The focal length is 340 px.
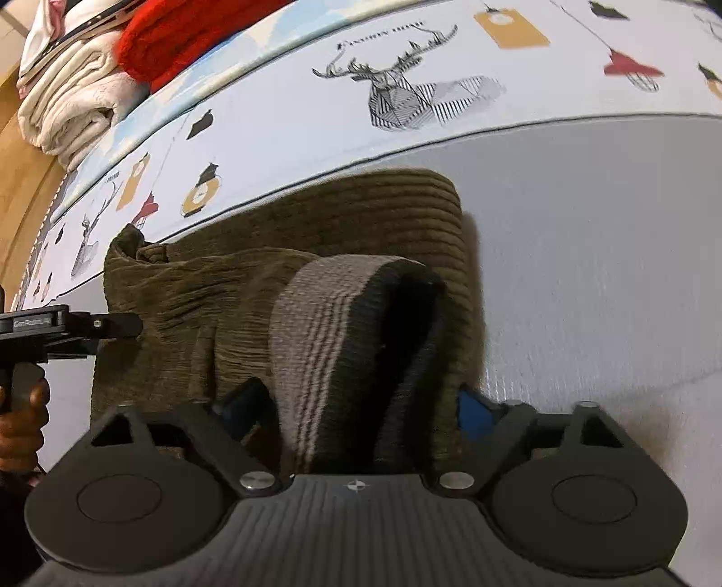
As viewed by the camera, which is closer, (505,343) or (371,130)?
(505,343)

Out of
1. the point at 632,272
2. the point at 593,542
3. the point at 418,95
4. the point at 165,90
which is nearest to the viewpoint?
the point at 593,542

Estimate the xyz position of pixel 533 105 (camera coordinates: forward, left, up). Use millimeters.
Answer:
(230, -152, 172)

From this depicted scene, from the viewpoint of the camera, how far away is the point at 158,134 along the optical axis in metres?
0.53

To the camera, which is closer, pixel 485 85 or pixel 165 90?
pixel 485 85

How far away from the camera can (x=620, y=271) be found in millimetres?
164

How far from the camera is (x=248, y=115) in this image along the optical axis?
1.296 ft

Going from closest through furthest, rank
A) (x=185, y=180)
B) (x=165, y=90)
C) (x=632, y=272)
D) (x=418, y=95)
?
(x=632, y=272) < (x=418, y=95) < (x=185, y=180) < (x=165, y=90)

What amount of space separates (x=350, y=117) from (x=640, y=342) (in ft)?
1.04

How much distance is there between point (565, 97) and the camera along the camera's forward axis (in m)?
0.22

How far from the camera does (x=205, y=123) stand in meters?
0.45

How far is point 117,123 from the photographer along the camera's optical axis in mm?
712

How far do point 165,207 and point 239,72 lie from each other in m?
0.30

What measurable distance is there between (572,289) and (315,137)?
0.28 metres

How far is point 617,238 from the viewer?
0.17 meters

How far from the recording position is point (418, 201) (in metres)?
0.17

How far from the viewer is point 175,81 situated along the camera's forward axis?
0.65 m

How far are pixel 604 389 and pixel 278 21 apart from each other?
0.81 meters

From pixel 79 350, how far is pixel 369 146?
0.30m

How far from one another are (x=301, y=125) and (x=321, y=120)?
27 millimetres

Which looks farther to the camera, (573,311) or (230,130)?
(230,130)

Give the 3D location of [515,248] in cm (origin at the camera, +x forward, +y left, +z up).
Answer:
(19.8, -9.9, 3.5)

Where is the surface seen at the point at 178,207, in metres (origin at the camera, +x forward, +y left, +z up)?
(0.379, 0.233, 0.123)
